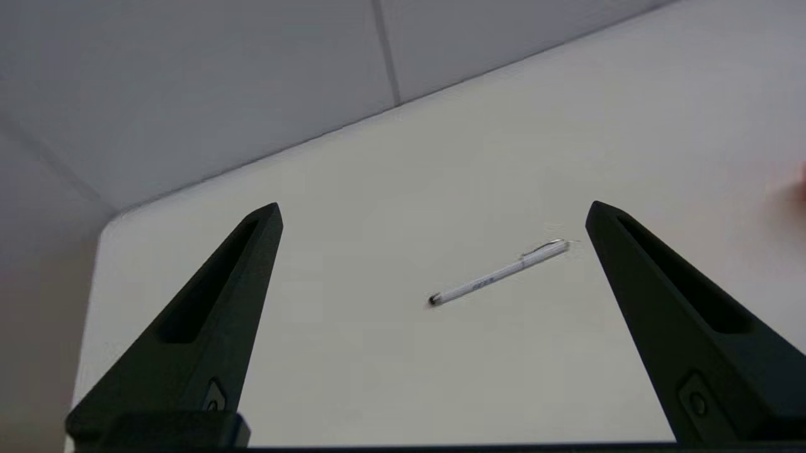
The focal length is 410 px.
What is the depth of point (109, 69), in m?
0.41
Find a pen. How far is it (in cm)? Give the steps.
Position in the image: (497, 274)
Endpoints: (428, 302), (571, 241)
Span in pixels = sqrt((571 - 428)^2 + (302 - 241)^2) = 155 px
Physical span: about 14.6 cm
Distance from the camera = focal length * physical span / span in pixels = 410 * 14.6 / 155 = 38.6 cm
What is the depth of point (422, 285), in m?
0.39
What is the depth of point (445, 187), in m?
0.46
